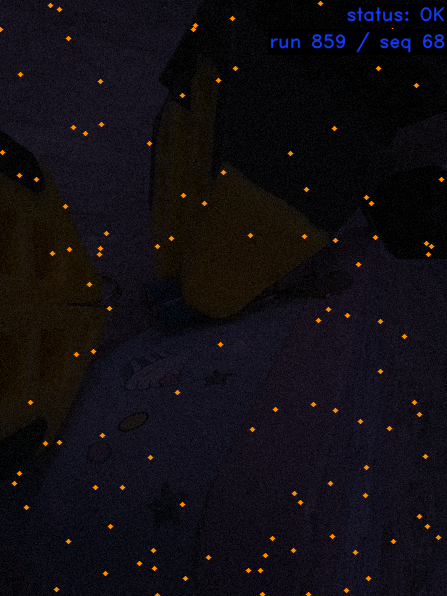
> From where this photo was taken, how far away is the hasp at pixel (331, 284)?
About 11.1 cm
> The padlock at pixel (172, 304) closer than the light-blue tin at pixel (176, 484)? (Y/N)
N
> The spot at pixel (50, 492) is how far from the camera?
About 6.6 cm
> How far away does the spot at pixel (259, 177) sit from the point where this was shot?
About 8.4 cm
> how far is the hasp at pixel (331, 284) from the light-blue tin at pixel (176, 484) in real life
About 7.5 cm
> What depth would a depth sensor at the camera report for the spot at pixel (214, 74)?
About 8.5 cm
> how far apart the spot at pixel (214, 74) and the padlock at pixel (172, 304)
About 5.8 cm
